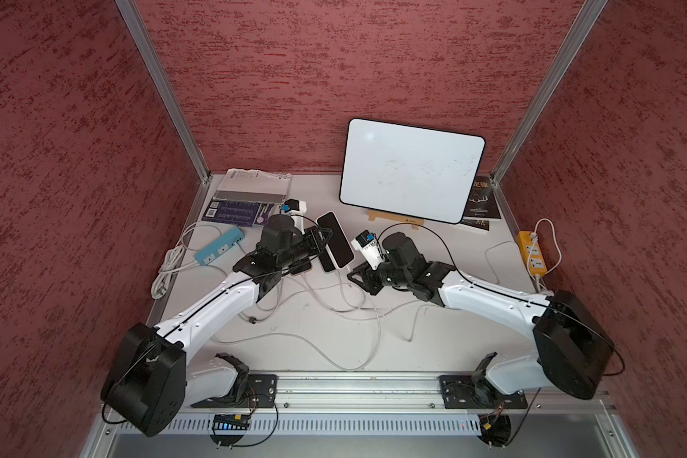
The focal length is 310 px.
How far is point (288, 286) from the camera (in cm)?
93.6
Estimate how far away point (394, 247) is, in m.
0.66
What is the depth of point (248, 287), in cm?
56.3
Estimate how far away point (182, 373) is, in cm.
42.1
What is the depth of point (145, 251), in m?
0.90
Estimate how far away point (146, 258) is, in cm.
90.6
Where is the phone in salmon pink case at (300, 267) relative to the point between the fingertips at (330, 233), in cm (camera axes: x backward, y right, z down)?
-13.8, -9.7, 12.2
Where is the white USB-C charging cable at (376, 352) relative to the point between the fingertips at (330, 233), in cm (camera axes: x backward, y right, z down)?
2.2, 12.1, 31.0
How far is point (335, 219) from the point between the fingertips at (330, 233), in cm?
4.6
